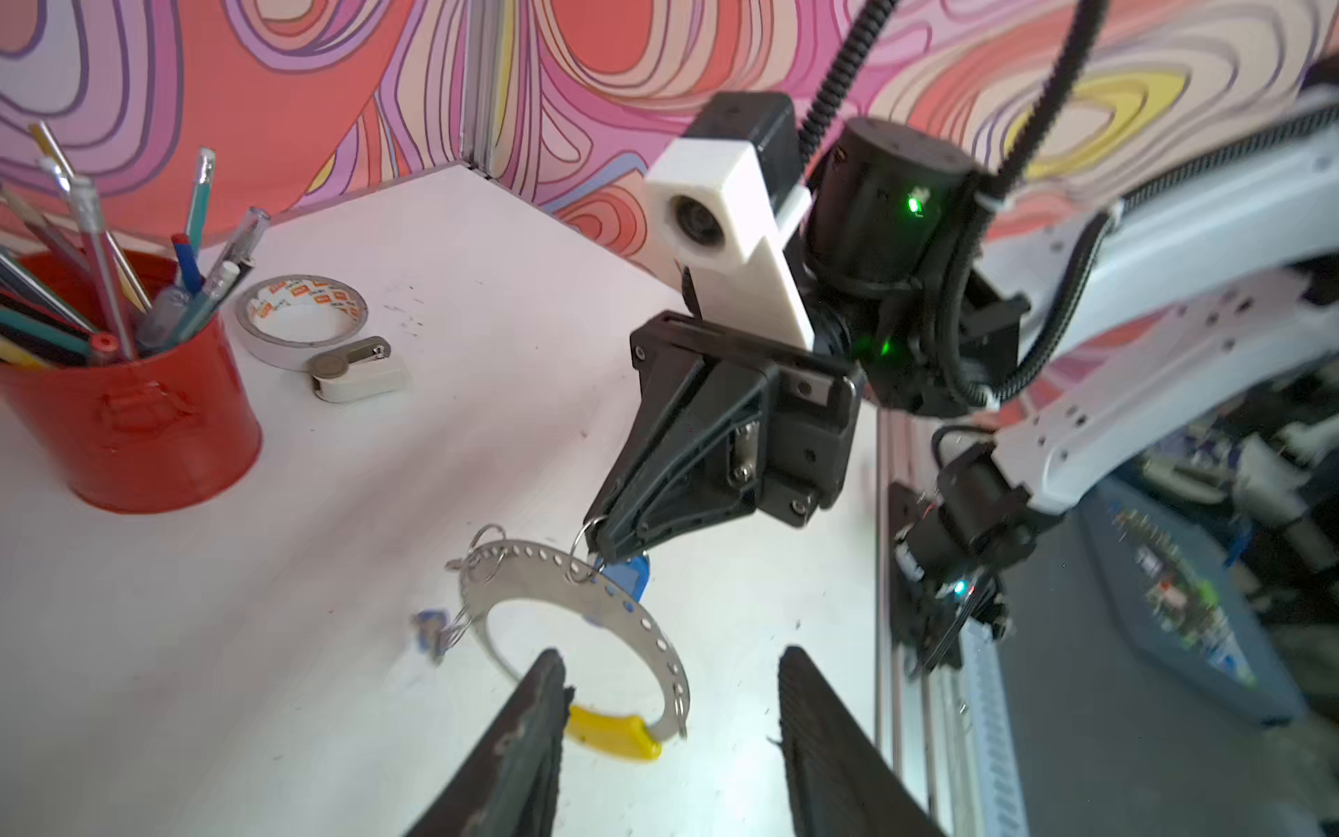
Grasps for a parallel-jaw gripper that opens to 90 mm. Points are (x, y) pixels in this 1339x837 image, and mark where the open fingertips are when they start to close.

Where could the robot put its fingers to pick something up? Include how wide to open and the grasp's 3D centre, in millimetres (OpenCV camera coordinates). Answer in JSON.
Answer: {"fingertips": [[287, 377], [395, 348]], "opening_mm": 83, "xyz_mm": [-282, -39, 401]}

